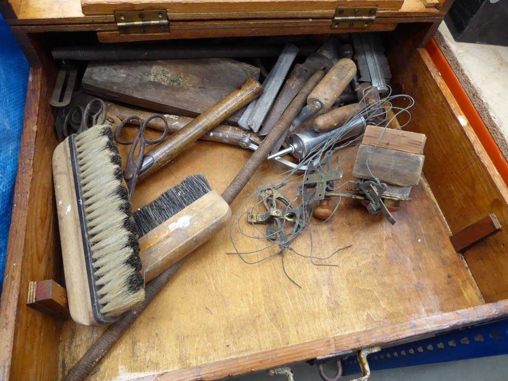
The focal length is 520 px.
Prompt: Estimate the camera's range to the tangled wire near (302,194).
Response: roughly 74.7 centimeters

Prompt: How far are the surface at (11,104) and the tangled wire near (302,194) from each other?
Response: roughly 40.3 centimeters

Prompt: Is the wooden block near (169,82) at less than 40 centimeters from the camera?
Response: nope

